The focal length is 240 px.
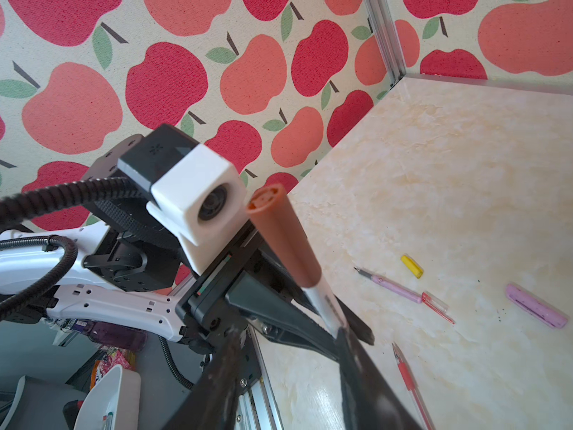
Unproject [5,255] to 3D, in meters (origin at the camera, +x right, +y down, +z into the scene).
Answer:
(-0.313, 0.042, 0.273)

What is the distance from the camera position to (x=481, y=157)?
0.431 meters

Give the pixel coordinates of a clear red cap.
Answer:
[438,307]

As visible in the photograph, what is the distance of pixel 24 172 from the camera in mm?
510

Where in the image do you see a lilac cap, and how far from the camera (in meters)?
(537, 305), 0.291 meters

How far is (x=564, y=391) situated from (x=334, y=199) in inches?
17.15

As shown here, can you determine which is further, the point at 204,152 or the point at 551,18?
the point at 551,18

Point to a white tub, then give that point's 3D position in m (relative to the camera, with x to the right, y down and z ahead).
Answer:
(109, 391), at (-0.469, 0.434, 0.659)

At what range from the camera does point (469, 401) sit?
0.294 meters

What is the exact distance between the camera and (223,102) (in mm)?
590

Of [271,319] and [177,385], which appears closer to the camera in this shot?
[271,319]

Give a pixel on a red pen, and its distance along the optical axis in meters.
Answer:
[409, 380], 0.331 meters

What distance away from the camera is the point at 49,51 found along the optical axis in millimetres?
433

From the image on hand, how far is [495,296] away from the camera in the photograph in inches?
12.86

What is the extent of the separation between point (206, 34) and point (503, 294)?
27.07 inches

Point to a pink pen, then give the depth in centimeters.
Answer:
(391, 287), 40.6 centimeters

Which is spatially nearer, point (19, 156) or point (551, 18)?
point (551, 18)

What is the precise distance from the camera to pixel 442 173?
460mm

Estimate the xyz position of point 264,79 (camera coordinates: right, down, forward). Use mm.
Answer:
(-56, -327, 602)

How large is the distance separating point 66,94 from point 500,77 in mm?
910

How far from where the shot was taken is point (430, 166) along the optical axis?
1.587 ft

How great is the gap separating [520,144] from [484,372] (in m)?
0.351

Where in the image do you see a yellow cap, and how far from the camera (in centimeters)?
(411,266), 40.0 centimeters
